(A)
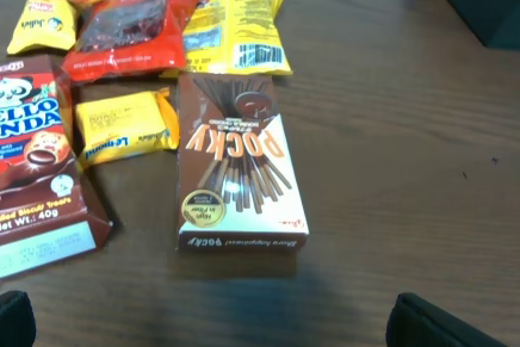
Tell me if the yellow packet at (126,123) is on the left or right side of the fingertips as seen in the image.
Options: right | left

left

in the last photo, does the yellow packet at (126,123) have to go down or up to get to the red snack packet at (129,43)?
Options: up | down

up

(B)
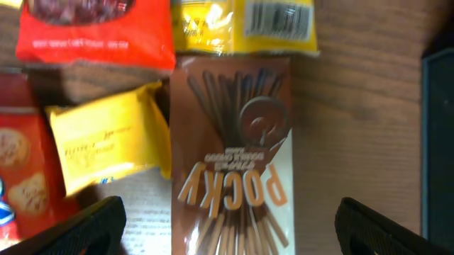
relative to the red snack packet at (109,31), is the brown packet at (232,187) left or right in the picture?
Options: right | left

right

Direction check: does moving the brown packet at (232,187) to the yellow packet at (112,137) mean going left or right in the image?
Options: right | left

left

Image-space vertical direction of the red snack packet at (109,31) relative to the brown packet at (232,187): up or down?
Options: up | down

up

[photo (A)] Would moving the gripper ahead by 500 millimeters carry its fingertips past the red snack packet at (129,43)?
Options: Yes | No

Yes

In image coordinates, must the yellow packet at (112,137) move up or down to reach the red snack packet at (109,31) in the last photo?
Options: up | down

up

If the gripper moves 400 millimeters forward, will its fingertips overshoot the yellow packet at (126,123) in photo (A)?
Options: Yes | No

Yes

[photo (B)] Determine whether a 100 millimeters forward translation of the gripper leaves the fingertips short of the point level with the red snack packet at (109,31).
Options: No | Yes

No

